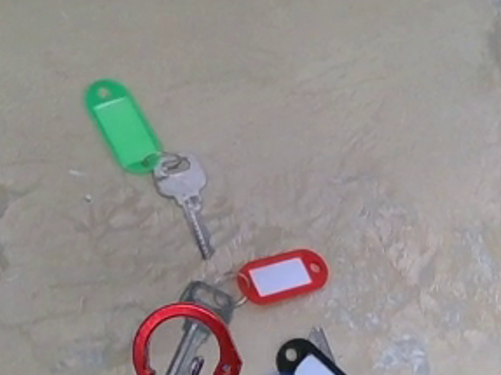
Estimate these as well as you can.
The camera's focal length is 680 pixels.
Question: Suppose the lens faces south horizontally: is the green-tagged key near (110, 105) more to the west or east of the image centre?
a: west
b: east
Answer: b

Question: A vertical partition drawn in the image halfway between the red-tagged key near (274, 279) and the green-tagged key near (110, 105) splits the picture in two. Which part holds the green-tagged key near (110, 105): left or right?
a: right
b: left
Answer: b

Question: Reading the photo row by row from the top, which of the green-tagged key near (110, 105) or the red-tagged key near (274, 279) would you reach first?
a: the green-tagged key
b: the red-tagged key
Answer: a

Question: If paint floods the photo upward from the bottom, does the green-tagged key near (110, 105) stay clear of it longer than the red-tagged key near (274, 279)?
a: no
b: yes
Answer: b

